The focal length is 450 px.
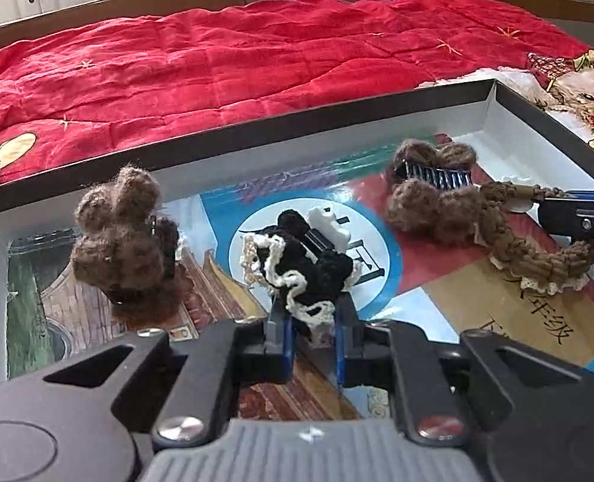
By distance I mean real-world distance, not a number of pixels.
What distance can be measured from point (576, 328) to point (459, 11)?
1.480ft

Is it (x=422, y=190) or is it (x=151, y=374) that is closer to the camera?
(x=151, y=374)

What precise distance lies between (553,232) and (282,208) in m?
0.139

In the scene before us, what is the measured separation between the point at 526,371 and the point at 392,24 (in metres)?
0.431

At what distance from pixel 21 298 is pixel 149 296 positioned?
7.2 cm

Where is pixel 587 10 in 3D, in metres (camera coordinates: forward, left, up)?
(0.634, -0.564, 0.432)

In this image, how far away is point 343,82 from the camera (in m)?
0.326

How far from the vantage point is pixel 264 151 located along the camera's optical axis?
22.6cm

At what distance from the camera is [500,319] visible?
0.572ft

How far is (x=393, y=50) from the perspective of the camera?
373 millimetres

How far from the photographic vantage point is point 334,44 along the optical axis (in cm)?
38.0

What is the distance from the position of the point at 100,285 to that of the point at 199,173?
0.303 feet

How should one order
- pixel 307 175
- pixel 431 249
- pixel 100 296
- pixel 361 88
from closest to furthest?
pixel 100 296, pixel 431 249, pixel 307 175, pixel 361 88

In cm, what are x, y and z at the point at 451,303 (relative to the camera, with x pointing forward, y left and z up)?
(18.1, -6.6, -2.8)

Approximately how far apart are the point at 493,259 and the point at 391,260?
0.163 ft

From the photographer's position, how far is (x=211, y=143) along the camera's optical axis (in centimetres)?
21.3

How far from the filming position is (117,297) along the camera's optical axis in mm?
157

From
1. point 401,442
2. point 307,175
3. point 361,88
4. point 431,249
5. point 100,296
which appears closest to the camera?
point 401,442

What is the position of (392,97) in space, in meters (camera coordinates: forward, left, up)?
(0.241, -0.055, 0.082)

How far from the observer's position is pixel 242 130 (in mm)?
216

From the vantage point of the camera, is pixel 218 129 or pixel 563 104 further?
pixel 563 104

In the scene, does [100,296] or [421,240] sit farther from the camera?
[421,240]

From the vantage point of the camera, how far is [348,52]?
36.9cm
